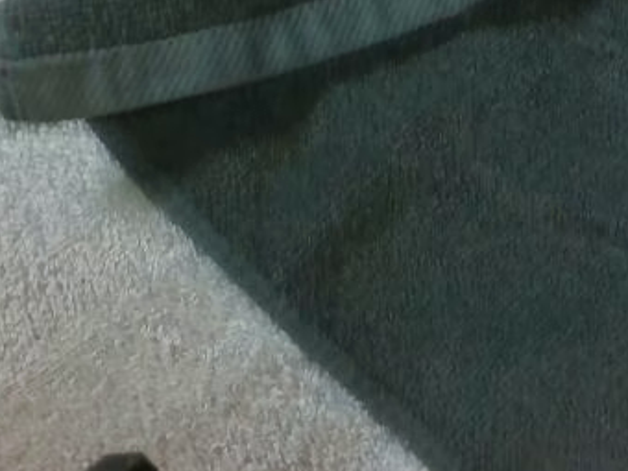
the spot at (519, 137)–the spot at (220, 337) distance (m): 0.10
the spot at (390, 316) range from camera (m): 0.32
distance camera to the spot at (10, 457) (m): 0.33
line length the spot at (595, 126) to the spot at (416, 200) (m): 0.06
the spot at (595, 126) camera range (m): 0.33
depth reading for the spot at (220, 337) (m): 0.33
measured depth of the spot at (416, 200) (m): 0.33
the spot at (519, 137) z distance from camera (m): 0.33
